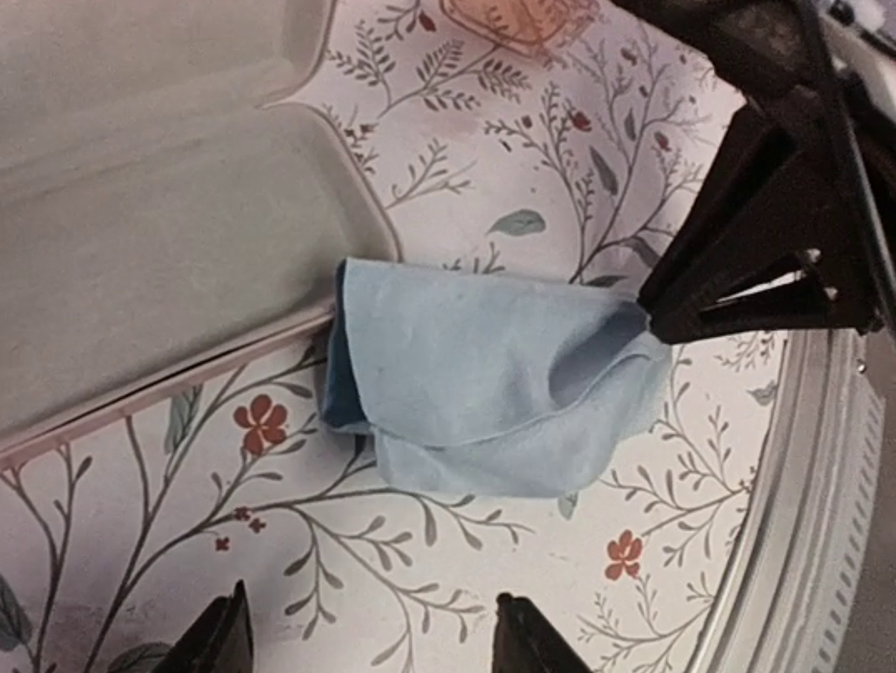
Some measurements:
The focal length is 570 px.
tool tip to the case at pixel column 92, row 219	127 mm
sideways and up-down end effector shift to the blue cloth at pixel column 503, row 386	37 mm right; 6 mm up
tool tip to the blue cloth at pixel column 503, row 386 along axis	75 mm
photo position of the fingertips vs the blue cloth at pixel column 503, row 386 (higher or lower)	lower
